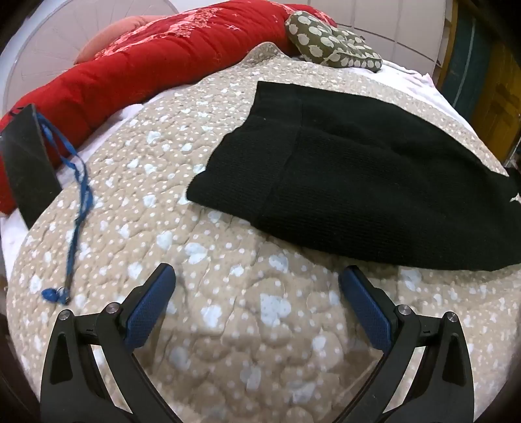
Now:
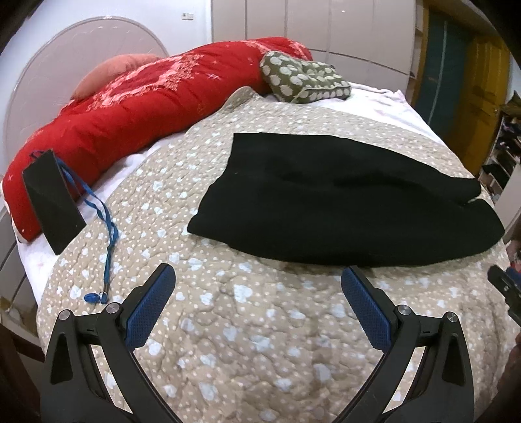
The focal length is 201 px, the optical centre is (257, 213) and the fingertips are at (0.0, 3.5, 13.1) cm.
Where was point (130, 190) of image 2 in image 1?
[118, 144]
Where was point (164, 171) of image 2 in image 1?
[164, 119]
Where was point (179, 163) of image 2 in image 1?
[185, 111]
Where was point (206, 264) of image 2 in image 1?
[214, 254]
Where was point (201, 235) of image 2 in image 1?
[207, 205]
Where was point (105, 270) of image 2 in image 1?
[69, 255]
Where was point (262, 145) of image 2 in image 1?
[294, 97]
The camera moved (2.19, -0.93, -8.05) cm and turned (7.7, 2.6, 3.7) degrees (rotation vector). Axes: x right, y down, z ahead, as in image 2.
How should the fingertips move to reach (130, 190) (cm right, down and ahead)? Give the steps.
Match in image 1: (118, 144)
Lens distortion: too large to triangulate
Depth by eye ≈ 26.3 cm
Right of the camera ≈ -19.6 cm
Down from the camera ≈ -3.5 cm
Offset = (right, down, depth) - fingertips = (-19.6, -3.5, 26.3) - (0.0, 3.5, 13.1) = (-19.6, -7.0, 13.2) cm
Would the fingertips close on that exact spot? no
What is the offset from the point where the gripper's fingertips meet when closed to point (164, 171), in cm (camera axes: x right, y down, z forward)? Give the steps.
Match in image 1: (164, 119)
Lens distortion: too large to triangulate
Depth by eye ≈ 28.7 cm
Right of the camera ≈ -14.6 cm
Down from the camera ≈ -6.6 cm
Offset = (right, down, depth) - fingertips = (-14.6, -6.6, 28.7) - (0.0, 3.5, 13.1) = (-14.6, -10.1, 15.6) cm
Would the fingertips close on that exact spot? no
